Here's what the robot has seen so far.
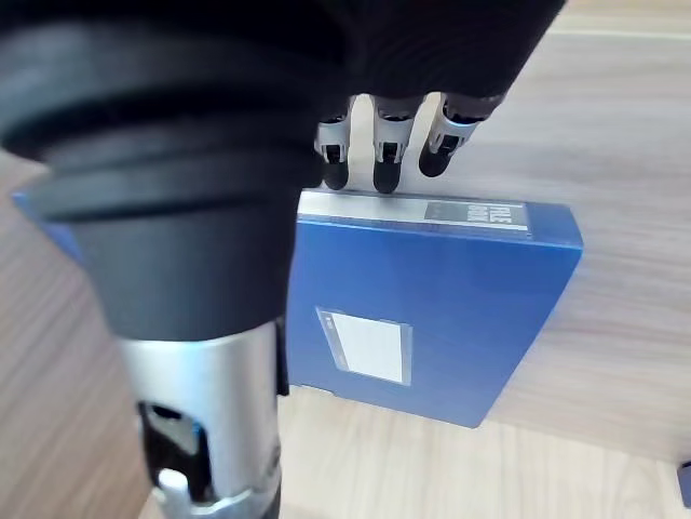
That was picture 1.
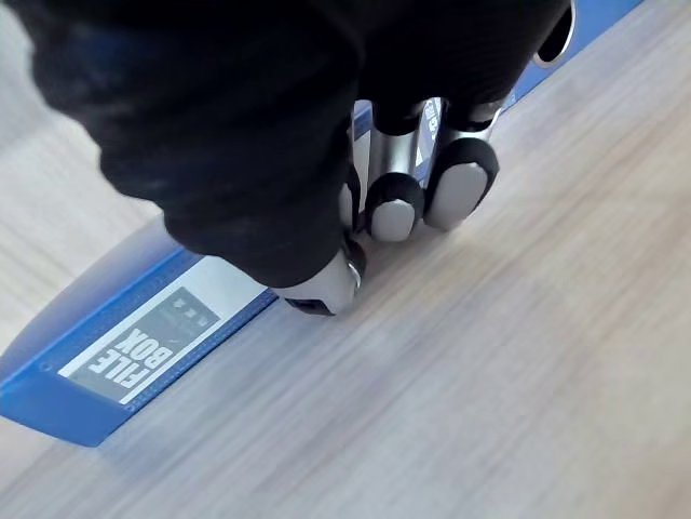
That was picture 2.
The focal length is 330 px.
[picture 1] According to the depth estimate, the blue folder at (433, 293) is 20 centimeters from the camera.
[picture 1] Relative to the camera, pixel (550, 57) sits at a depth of 12 centimeters.
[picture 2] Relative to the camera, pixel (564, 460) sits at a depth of 7 centimeters.
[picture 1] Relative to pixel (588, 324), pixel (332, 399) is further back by 16 centimeters.
